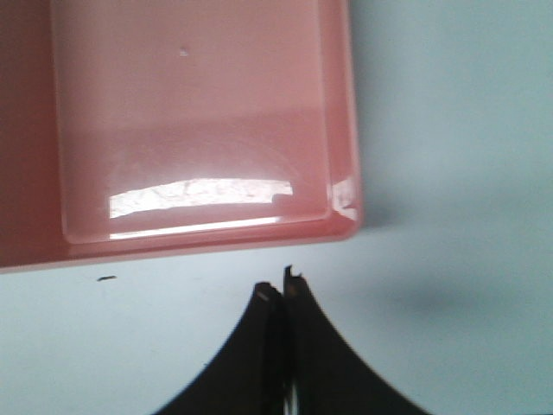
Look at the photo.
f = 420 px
- distance camera the point at (385, 281)
- 33.9 centimeters.
- Compute the norm of the vector from the point at (257, 175) to the point at (240, 150).
- 2.6 centimeters.
- Tell me how far into the scene the point at (240, 150) sits, measured from the camera.
- 34.7 centimeters.
- I'd like the distance from the camera to the point at (514, 205).
- 33.6 centimeters.
